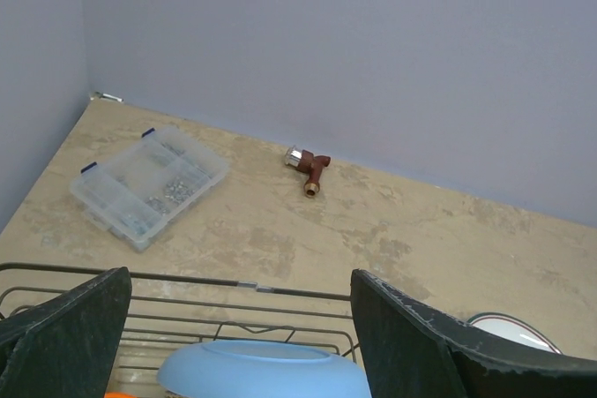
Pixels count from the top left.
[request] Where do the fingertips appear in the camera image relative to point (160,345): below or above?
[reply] above
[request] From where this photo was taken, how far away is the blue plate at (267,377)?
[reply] 27.9 cm
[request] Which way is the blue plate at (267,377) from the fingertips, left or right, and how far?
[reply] right 1.5 cm
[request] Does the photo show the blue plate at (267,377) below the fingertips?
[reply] yes
